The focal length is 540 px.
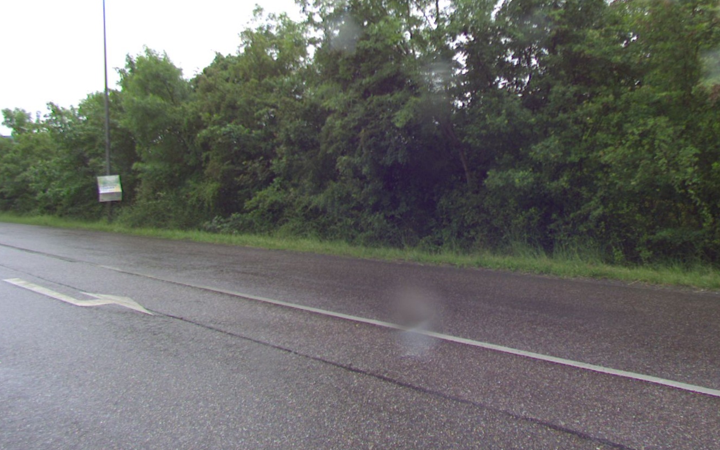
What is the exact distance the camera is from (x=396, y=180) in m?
16.0

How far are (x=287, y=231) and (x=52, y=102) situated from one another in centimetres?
1774

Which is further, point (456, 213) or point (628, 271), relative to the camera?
point (456, 213)

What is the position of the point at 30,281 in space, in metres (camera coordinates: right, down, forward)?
(-5.76, 0.94, 10.01)

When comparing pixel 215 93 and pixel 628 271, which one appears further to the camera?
pixel 215 93

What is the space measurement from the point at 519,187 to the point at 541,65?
100 inches

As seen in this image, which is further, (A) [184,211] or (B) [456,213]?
(A) [184,211]

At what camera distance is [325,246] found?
569 inches

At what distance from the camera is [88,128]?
28.1 metres

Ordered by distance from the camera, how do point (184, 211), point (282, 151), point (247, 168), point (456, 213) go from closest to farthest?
point (456, 213) → point (282, 151) → point (247, 168) → point (184, 211)

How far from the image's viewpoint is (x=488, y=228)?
38.9 ft

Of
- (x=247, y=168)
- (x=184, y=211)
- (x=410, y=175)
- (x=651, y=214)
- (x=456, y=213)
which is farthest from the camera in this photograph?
(x=184, y=211)

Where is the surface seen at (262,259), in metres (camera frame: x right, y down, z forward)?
(-2.21, 0.75, 12.74)

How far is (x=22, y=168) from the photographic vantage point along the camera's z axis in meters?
34.7

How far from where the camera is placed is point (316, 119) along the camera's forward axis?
1717 cm

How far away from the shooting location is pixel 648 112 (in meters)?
9.97

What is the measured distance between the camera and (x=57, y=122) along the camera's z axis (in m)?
26.4

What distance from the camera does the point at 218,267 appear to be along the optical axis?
37.9ft

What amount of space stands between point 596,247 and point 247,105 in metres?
13.7

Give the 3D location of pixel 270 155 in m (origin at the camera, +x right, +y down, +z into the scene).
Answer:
(-3.04, -2.36, 18.87)

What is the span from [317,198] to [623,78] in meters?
8.55

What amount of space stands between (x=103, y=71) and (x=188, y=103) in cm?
499

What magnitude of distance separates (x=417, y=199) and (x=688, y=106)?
6562 mm
